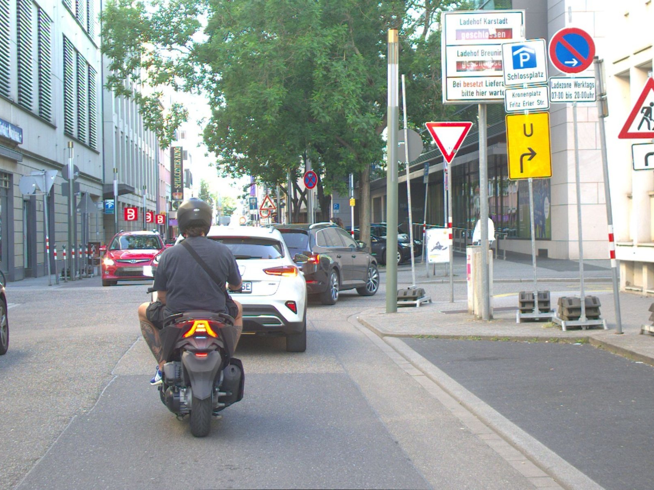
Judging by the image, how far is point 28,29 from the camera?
149ft

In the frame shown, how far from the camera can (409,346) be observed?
1722 centimetres

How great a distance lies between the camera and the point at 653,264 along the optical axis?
80.0 ft

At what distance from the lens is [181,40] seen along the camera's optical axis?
42707 millimetres

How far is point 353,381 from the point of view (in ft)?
44.9

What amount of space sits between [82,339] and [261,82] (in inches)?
811

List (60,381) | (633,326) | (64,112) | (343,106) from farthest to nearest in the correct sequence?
(64,112) > (343,106) > (633,326) > (60,381)

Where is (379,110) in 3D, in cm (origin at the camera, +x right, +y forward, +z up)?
(161, 4286, 410)

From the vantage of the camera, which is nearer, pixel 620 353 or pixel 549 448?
pixel 549 448

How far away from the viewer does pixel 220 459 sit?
9.21 meters

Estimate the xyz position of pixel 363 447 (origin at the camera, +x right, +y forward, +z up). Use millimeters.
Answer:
(250, 9686, -1393)

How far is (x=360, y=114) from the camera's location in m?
37.5

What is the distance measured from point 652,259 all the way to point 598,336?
701cm

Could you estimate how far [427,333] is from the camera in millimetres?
18302

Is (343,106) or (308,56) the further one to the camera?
(308,56)

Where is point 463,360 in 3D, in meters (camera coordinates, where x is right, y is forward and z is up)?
(1.49, 15.29, -1.25)

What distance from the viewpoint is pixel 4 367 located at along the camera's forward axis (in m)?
15.2

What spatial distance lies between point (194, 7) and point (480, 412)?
31029mm

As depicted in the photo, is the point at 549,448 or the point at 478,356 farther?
the point at 478,356

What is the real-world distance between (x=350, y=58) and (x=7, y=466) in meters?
33.2

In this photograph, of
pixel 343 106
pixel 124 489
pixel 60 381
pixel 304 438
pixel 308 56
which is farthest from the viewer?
pixel 308 56

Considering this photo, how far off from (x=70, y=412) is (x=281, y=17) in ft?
86.2

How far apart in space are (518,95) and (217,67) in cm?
2400
